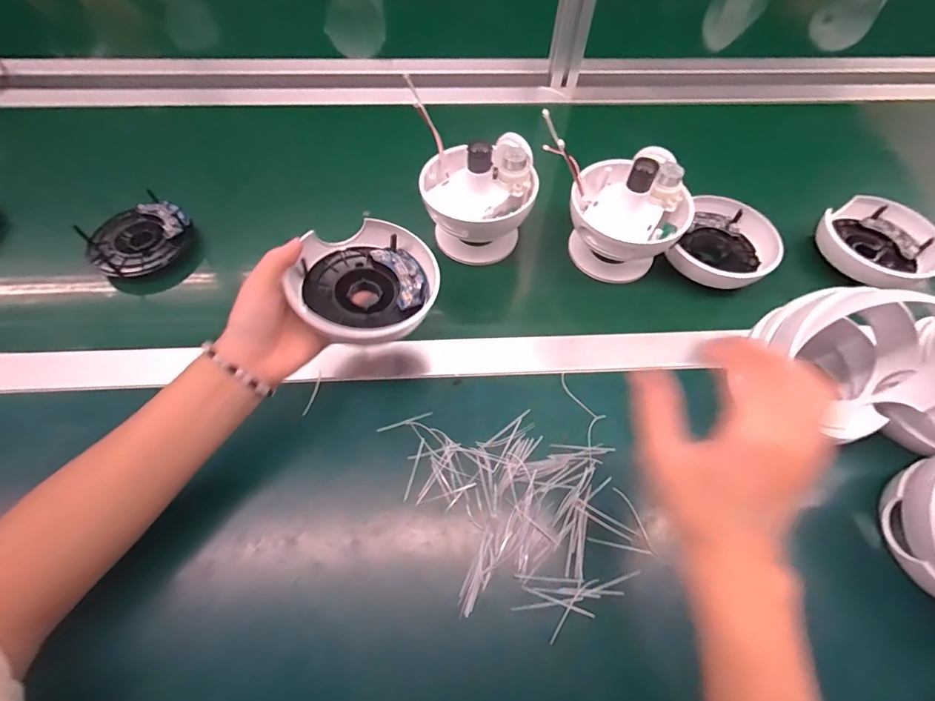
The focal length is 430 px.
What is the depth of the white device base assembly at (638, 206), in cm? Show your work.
Endpoints: (640, 149), (639, 278)
Real size: about 13.5 cm
Size in the image = sqrt((640 - 639)^2 + (278 - 149)^2) = 129 px
Depth = focal length * real size / size in the image = 430 * 13.5 / 129 = 45.0 cm
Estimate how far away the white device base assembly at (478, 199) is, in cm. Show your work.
Endpoints: (478, 142), (478, 266)
Real size: about 13.0 cm
Size in the image = 266 - 142 = 124 px
Depth = focal length * real size / size in the image = 430 * 13.0 / 124 = 45.1 cm
